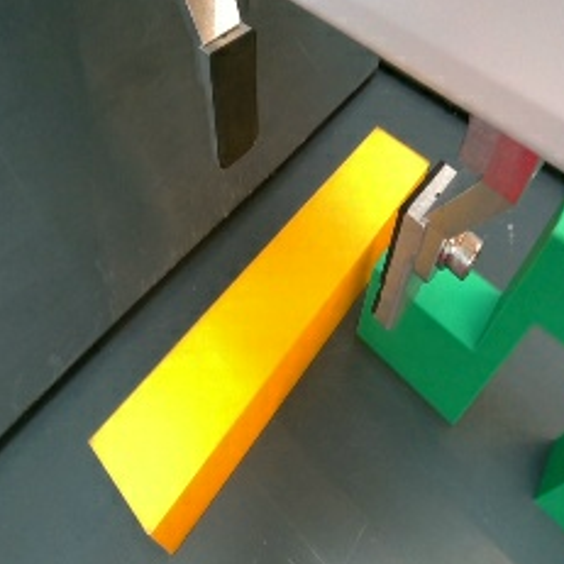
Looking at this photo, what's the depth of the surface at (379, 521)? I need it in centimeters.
16.8cm
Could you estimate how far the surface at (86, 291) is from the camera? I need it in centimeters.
19.1cm
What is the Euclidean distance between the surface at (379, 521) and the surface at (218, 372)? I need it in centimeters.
8.8cm
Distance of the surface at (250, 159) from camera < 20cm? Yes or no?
No
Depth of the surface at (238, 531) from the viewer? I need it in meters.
0.164m
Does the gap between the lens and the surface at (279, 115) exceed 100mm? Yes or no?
Yes
